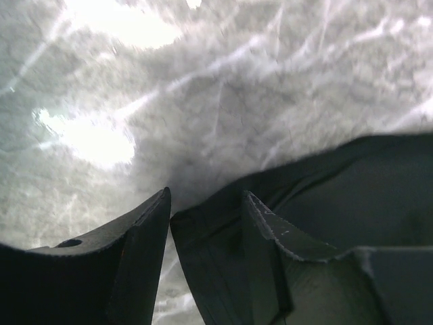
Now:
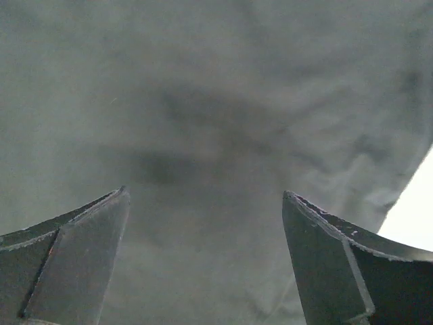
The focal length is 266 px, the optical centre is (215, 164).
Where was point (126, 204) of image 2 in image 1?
on the gripper
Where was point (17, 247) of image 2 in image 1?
on the gripper
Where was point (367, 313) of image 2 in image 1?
on the gripper
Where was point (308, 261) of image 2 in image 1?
on the gripper
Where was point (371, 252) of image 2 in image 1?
on the gripper
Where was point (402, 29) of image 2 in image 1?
out of view
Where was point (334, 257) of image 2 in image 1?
on the gripper
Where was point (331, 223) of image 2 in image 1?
on the gripper
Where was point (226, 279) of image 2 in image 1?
out of view
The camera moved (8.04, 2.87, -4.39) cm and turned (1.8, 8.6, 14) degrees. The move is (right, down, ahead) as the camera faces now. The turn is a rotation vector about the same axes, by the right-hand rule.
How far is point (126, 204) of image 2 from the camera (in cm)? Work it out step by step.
Match in image 1: it moves with the camera, so can't triangulate
Depth ≈ 14.3 cm
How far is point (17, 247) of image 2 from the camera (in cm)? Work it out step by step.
Match in image 1: it moves with the camera, so can't triangulate
Depth ≈ 6.8 cm
